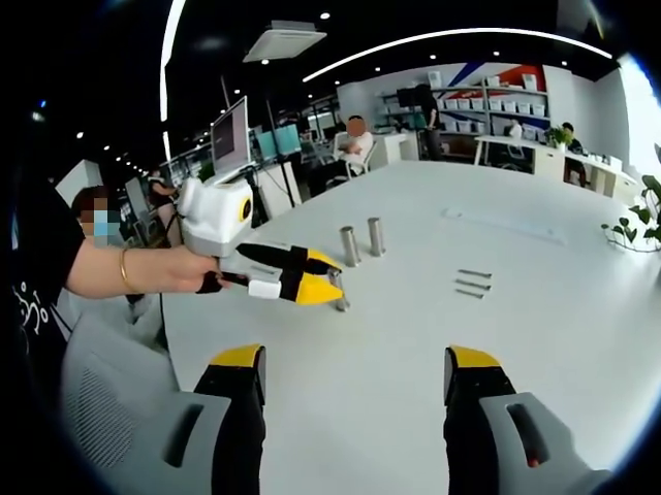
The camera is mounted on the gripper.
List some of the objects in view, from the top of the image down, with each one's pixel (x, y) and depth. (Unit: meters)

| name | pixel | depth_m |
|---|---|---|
| white storage bin | [495, 104] | 3.012 |
| white storage bin | [465, 127] | 3.843 |
| computer monitor | [229, 135] | 0.663 |
| metal cylinder | [375, 227] | 0.340 |
| metal cylinder | [352, 258] | 0.348 |
| metal cylinder | [341, 304] | 0.272 |

